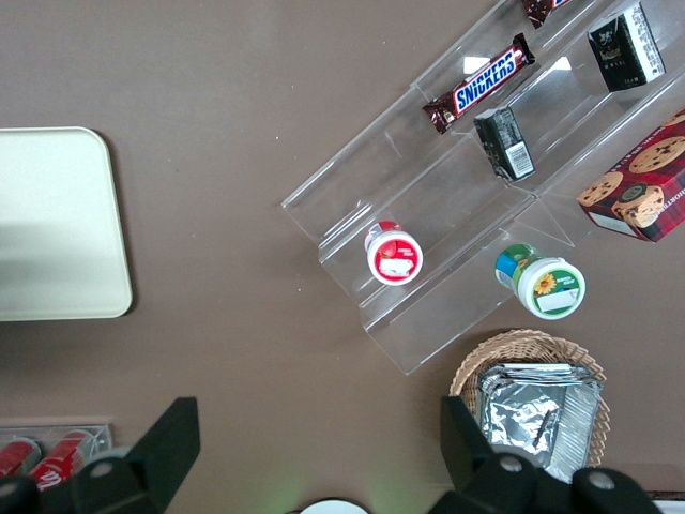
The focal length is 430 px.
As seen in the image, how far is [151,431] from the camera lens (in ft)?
0.386

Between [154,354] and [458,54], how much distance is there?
0.584 m

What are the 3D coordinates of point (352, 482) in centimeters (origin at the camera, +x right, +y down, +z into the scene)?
(0.6, 37.2, 69.4)

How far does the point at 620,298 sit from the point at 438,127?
386mm

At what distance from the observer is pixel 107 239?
1.889 feet

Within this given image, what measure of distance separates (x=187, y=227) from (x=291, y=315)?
0.188 metres

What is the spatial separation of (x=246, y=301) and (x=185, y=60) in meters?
0.320

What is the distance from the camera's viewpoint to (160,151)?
21.59 inches

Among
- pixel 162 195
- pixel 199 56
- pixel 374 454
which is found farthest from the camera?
pixel 374 454

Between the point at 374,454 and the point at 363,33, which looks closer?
the point at 363,33

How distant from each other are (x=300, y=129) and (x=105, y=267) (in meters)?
0.327

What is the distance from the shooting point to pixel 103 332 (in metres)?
0.614

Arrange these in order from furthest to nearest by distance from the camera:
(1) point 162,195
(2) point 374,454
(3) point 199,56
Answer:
(2) point 374,454, (1) point 162,195, (3) point 199,56

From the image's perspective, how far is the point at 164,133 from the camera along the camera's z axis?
1.781 ft

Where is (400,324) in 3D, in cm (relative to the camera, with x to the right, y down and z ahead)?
(7.0, 9.7, 57.7)

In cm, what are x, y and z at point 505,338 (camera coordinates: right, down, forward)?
(22.7, 12.3, 61.6)

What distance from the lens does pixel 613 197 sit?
0.372 meters

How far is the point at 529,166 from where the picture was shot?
43.0 cm

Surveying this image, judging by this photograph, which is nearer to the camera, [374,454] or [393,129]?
[393,129]

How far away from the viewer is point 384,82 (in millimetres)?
535

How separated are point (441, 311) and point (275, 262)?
23.4cm

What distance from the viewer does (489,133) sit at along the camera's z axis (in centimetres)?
42.5

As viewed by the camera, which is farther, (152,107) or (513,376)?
(513,376)
